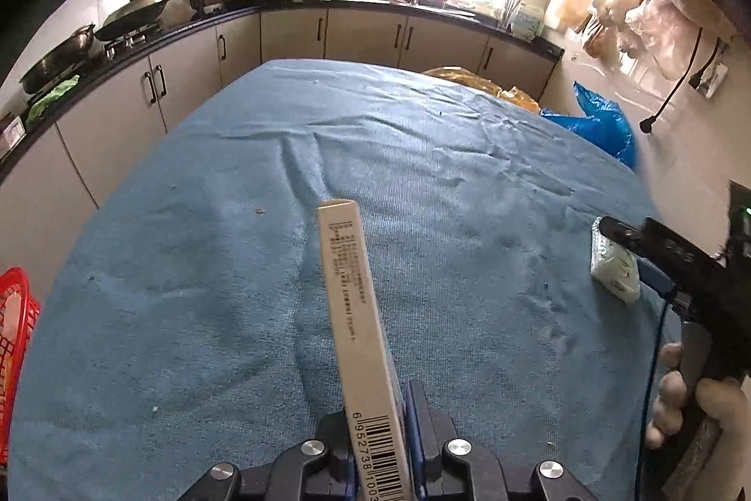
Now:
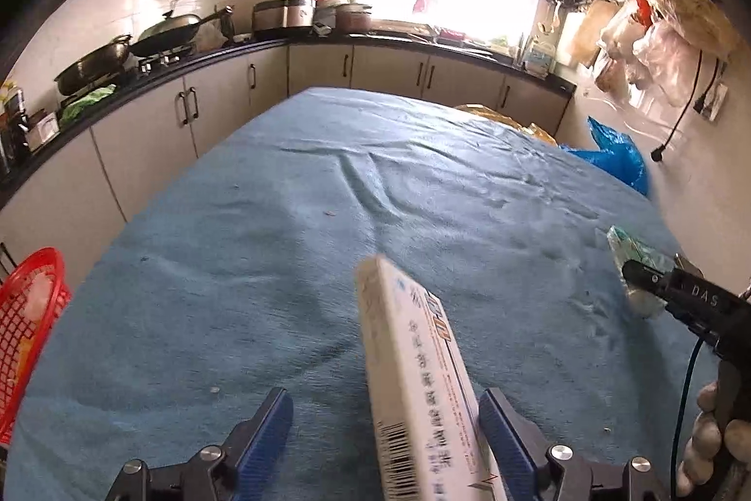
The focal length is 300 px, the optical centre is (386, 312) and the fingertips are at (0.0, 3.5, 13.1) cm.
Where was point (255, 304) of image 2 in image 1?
[183, 320]
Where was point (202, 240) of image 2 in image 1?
[138, 252]
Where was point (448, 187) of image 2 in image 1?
[395, 167]
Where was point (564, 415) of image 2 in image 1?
[501, 430]
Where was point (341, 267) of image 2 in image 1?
[265, 274]
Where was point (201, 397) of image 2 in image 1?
[144, 416]
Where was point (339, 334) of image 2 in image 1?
[258, 351]
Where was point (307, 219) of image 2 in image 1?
[236, 220]
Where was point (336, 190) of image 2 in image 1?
[271, 181]
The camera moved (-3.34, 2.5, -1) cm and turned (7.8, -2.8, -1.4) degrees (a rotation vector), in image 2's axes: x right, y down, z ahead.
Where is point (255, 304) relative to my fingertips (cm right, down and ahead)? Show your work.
In image 1: (183, 320)
Lens distortion: too large to triangulate
Depth by eye: about 14.8 cm
Right of the camera: about -6.9 cm
Down from the camera: about -0.4 cm
From the fingertips = (right, down, depth) - fingertips = (-6.9, -0.4, 14.8) - (0.0, 3.5, 13.1) = (-6.9, -3.9, 1.7) cm
Between the fingers? no
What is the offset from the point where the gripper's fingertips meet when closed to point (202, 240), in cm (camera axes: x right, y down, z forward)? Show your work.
In image 1: (138, 252)
Lens distortion: too large to triangulate
Depth by eye: about 16.9 cm
Right of the camera: about -12.3 cm
Down from the camera: about -4.8 cm
From the fingertips = (right, down, depth) - fingertips = (-12.3, -4.8, 16.9) - (0.0, 3.5, 13.1) = (-12.3, -8.3, 3.8) cm
Between the fingers? no
